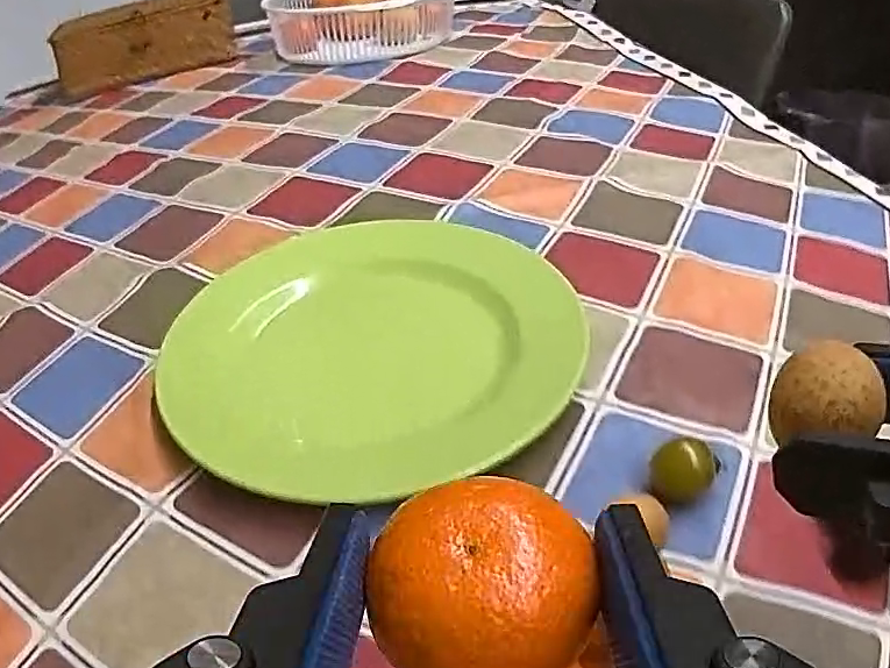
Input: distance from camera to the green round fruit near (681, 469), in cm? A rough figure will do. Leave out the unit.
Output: 28
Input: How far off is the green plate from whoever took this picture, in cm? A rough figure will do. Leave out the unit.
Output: 36
